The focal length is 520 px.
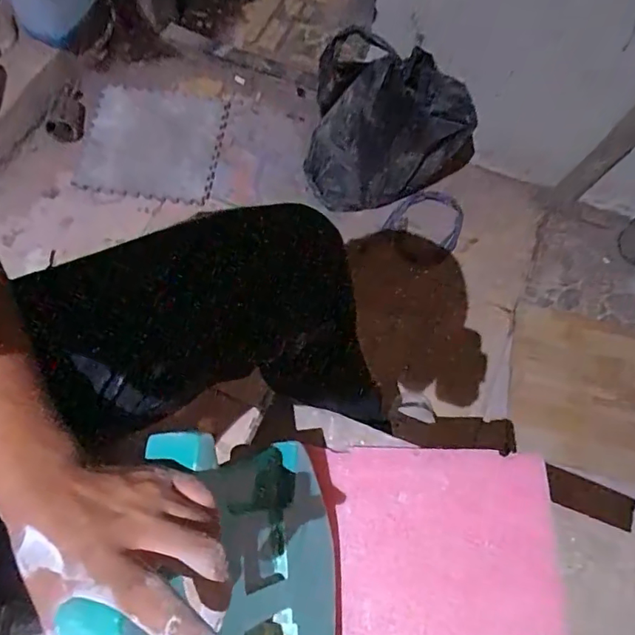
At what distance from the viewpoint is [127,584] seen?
0.228 meters

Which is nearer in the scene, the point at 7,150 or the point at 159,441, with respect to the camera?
the point at 159,441

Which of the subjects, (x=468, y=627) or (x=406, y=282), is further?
(x=406, y=282)

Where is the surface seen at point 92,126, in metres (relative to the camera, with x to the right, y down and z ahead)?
(-0.499, -0.414, 1.157)

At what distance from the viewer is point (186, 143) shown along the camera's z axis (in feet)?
3.813

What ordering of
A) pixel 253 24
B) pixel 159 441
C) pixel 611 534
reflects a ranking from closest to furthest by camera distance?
pixel 159 441
pixel 611 534
pixel 253 24

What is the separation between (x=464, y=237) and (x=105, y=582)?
3.483 ft

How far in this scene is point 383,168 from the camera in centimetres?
106.7

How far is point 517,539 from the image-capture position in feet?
1.717

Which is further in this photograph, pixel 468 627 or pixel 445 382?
pixel 445 382

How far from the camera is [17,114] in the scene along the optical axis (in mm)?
1122

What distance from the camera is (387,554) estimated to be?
0.513 meters

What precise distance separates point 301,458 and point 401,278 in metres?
0.711

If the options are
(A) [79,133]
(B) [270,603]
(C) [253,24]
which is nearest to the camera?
(B) [270,603]

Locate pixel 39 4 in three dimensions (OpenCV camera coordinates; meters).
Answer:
(-0.577, -0.639, 1.098)

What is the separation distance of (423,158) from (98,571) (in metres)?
0.972

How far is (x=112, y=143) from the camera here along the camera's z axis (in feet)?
3.812

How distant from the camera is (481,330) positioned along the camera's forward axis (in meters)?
1.066

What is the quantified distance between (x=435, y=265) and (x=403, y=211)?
0.132m

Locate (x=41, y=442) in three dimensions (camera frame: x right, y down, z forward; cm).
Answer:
(-16.9, 7.7, 30.5)

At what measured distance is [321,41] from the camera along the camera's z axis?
126.6cm

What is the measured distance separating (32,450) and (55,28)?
1.139 meters

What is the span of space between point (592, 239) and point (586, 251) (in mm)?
30
